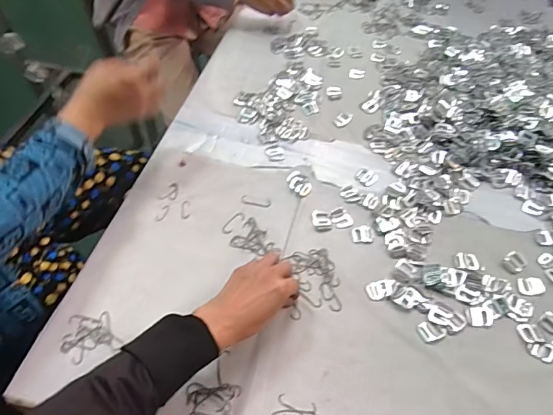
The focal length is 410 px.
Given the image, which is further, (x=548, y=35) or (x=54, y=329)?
(x=548, y=35)

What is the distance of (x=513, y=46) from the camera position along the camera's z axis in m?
0.865

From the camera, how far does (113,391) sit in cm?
35.4

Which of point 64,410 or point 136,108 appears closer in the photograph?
point 64,410

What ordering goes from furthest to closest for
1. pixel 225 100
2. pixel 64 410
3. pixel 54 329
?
pixel 225 100
pixel 54 329
pixel 64 410

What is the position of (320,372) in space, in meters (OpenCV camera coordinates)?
(0.053, 0.197, 0.483)

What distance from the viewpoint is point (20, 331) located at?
611 millimetres

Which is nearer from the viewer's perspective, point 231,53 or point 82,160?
point 82,160

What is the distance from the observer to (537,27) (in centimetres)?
95.1

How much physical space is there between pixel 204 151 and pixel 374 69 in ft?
1.353

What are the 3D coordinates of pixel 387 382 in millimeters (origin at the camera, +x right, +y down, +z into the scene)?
(133, 208, 477)

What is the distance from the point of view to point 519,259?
0.575 m

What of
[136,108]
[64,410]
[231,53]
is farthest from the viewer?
[231,53]

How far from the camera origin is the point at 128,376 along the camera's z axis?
0.367 m

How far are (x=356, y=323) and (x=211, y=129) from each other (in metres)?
0.417

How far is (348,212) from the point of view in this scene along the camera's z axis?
0.624 metres

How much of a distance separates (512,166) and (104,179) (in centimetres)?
74.0

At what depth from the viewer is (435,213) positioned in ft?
2.035

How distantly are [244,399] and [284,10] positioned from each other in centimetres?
77.5

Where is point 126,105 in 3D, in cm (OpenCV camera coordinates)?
(-20.3, -13.9, 56.8)

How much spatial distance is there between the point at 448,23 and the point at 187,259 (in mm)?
856

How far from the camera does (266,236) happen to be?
0.595 metres

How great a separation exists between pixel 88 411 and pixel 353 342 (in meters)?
0.298
